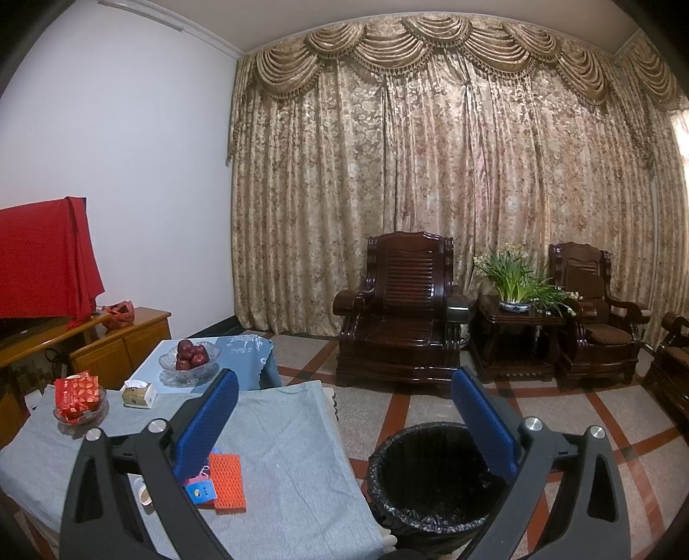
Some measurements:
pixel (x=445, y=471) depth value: 57.3 centimetres
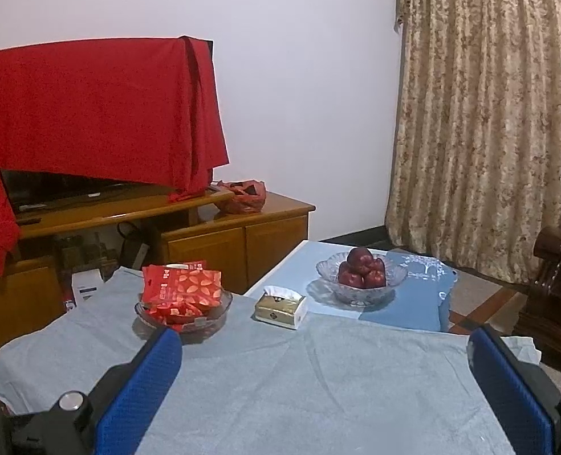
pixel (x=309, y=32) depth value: 206.7 centimetres
